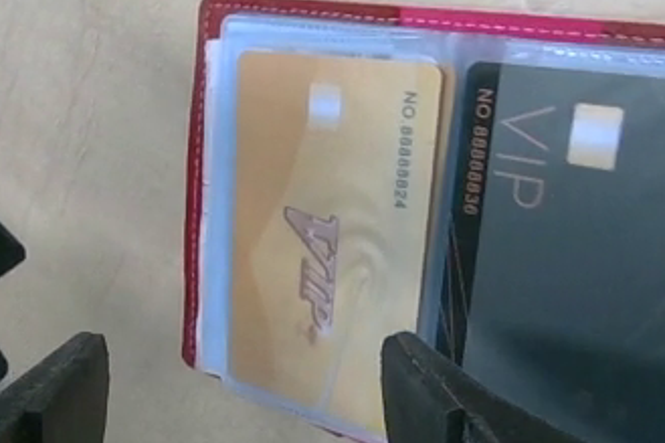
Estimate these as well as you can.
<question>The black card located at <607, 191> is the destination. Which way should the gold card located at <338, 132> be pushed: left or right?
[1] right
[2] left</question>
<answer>[1] right</answer>
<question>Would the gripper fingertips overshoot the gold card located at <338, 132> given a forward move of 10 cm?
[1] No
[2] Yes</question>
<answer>[2] Yes</answer>
